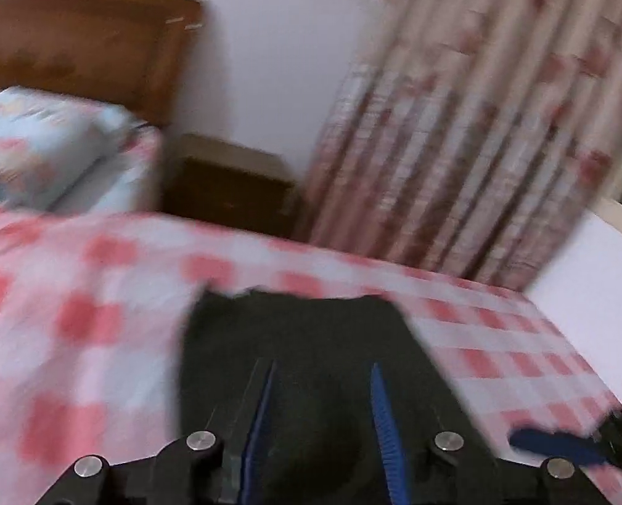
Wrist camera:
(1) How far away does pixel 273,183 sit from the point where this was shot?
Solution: In camera coordinates, pixel 273,183 has a depth of 4.9ft.
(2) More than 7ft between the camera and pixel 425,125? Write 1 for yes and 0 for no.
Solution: 0
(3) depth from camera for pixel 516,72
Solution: The distance between the lens and pixel 516,72 is 2.4ft.
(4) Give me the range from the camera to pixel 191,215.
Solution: The depth of pixel 191,215 is 4.9ft.
